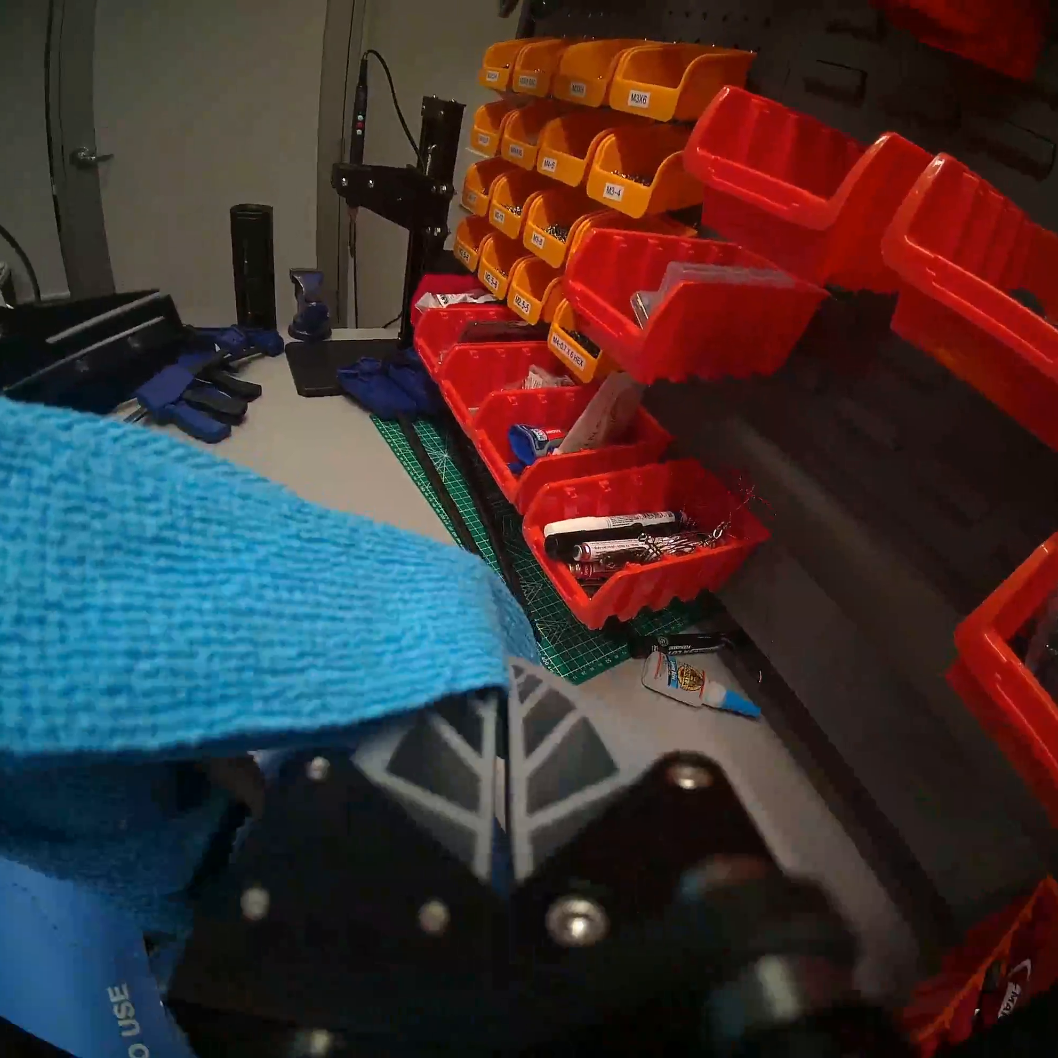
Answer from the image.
Q1. Before the grasp: does the red marker bin at (663, 486) fit within a 6 cm grip aperture? Yes or no?
A1. No

Q2. What's the physical length of the red marker bin at (663, 486)?
A2. Approx. 17.4 cm

